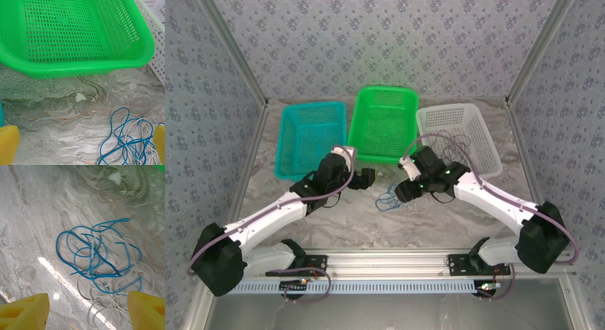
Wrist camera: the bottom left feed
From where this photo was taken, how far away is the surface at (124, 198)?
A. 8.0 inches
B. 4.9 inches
A
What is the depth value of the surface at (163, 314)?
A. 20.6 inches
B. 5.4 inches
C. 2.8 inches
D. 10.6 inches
C
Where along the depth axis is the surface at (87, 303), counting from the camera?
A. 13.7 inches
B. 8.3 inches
B
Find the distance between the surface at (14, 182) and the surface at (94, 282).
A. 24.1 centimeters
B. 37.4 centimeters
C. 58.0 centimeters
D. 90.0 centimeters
A
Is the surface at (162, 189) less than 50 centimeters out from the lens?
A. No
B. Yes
B
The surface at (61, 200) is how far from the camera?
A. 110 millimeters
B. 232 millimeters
B
